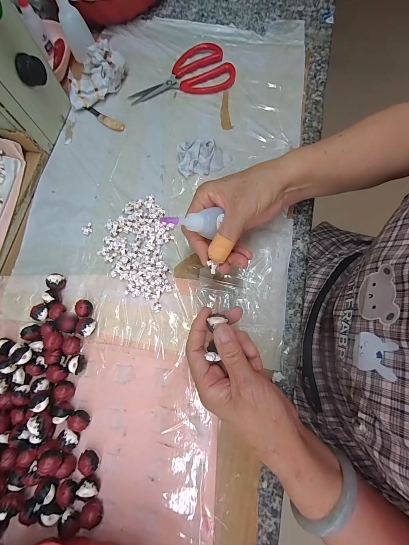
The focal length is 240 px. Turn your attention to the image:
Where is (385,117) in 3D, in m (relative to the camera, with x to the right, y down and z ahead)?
(0.202, -0.173, 0.273)

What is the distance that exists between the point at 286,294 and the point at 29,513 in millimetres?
337

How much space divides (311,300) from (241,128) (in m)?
0.269

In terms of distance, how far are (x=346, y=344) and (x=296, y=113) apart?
0.332 metres

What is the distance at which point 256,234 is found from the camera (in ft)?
1.038

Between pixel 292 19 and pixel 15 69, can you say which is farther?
pixel 292 19

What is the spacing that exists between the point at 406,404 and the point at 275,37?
557mm

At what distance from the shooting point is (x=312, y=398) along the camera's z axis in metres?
0.315

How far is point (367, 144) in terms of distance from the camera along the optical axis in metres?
0.259

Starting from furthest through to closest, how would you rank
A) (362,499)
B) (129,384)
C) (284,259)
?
(284,259) → (129,384) → (362,499)

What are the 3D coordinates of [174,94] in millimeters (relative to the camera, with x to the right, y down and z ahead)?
(-47, -280, 383)

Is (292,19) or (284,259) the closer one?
(284,259)

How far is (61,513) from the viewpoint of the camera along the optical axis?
23.2cm

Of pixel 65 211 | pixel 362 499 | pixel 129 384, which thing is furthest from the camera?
pixel 65 211

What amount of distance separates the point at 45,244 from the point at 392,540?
459 millimetres

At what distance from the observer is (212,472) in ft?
0.798

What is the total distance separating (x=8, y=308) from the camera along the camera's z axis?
0.302m

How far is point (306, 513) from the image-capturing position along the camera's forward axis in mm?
196

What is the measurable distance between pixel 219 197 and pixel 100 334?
8.10 inches

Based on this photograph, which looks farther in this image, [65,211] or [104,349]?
[65,211]

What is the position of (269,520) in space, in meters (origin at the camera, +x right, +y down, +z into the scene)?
(0.063, 0.242, 0.238)

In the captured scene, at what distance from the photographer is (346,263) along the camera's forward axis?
348 millimetres

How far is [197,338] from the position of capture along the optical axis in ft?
0.763
